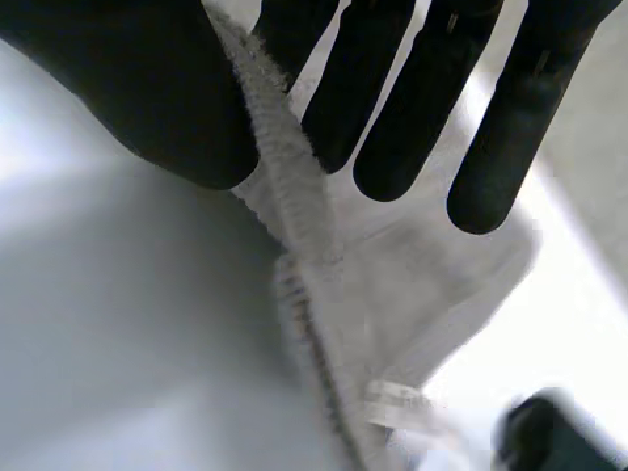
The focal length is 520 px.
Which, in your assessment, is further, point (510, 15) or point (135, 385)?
point (510, 15)

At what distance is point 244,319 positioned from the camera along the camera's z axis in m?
0.18

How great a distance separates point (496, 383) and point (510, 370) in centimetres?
2.2

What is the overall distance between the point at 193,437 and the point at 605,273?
0.50 metres

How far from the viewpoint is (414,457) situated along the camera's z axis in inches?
8.53

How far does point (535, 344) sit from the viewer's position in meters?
0.34

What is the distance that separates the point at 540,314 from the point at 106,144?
318mm

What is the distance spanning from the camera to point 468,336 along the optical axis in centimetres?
28.9

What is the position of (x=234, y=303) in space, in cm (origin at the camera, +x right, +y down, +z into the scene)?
(-2.8, 2.4, 18.2)

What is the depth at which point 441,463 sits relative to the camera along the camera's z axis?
227 millimetres

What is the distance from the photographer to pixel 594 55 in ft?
1.59

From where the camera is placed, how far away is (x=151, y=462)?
149mm

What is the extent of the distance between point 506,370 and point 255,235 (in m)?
0.19

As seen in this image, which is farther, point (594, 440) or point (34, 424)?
point (594, 440)

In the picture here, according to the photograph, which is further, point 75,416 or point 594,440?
point 594,440

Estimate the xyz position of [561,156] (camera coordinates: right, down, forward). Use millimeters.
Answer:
(256, -81, 527)

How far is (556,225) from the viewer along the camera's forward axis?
503 millimetres

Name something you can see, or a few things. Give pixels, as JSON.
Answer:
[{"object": "dark garment", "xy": [408, 285]}]
